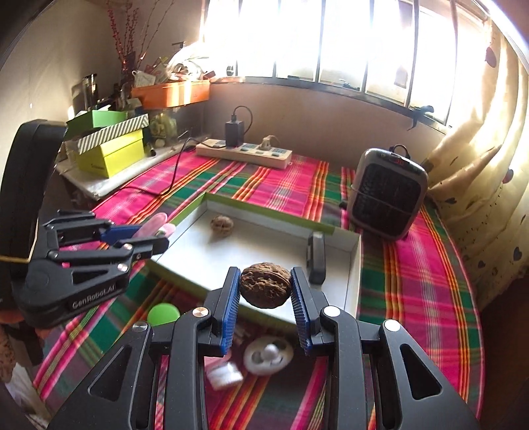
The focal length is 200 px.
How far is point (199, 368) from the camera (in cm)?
5.4
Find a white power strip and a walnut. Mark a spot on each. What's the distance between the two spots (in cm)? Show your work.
White power strip: pixel (248, 152), depth: about 47.8 cm
Walnut: pixel (265, 287), depth: about 10.2 cm
Difference across the image: about 20.6 cm
Depth difference = 47.8 - 10.2 = 37.6 cm
Straight-line distance = sqrt(difference across the image^2 + depth difference^2) = sqrt(20.6^2 + 37.6^2) = 42.9 cm
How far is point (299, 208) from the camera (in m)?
0.351
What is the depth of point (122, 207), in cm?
32.3
